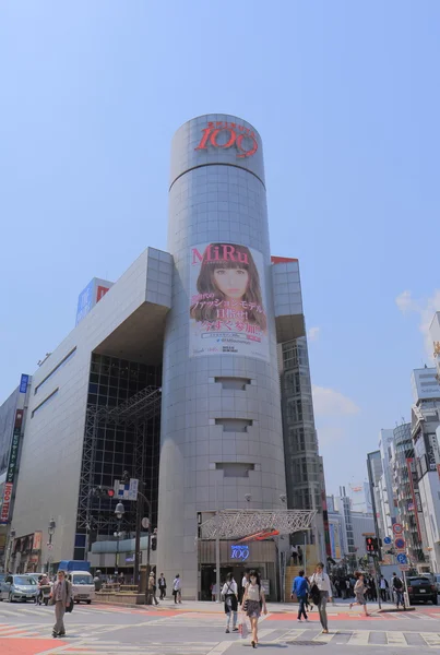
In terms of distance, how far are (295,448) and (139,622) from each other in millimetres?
46223

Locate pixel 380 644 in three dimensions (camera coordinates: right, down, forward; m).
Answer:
(3.94, 7.79, 13.23)

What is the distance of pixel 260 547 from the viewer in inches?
1613

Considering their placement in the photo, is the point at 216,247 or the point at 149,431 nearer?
the point at 216,247

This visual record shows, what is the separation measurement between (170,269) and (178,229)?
4.53 meters

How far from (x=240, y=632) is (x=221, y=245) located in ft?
133

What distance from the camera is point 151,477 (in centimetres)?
6788

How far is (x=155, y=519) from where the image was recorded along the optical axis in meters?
66.5

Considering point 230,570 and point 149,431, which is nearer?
point 230,570

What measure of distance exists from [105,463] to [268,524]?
31550 millimetres

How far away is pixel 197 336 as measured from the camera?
49125mm

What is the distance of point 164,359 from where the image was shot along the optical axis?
53.3m

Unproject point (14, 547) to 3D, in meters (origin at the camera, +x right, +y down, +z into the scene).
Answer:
(-30.15, 32.32, 79.12)

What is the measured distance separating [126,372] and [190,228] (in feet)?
73.2

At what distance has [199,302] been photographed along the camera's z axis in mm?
50156

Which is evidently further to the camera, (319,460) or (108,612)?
(319,460)

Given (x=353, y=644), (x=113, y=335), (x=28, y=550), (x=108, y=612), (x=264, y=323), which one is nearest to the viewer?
(x=353, y=644)

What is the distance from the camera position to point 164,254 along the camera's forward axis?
54969mm

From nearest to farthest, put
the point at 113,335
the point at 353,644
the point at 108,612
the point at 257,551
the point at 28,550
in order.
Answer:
the point at 353,644, the point at 108,612, the point at 257,551, the point at 113,335, the point at 28,550

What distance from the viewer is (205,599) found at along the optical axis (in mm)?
40156

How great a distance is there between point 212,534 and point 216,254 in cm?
2548

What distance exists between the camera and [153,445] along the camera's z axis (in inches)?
2712

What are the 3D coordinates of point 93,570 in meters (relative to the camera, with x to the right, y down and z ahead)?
(-13.37, 25.64, 56.84)
